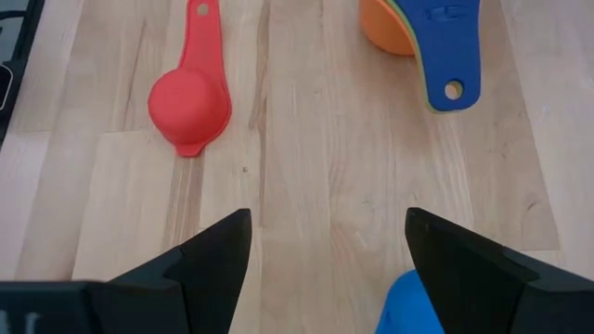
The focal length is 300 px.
The photo places the point at (x=113, y=148) at a depth of 0.240 metres.
Between the point at (x=313, y=180) and the blue cup at (x=411, y=304), the one lying at greater depth is the point at (x=313, y=180).
The real-world distance between the blue cup at (x=411, y=304) and the point at (x=424, y=166) is approximately 0.089 metres.
The actual distance between the point at (x=334, y=296) and the point at (x=212, y=92) is close to 0.164 metres.
The camera's distance to the point at (x=347, y=194) comes out to 0.206 metres.
In the comparison between the point at (x=334, y=296) and the point at (x=212, y=92), the closer to the camera is the point at (x=334, y=296).
The point at (x=424, y=166) appears at a camera distance of 0.205 metres.
Along the camera's viewing axis, the point at (x=319, y=220) is 0.204 metres out.
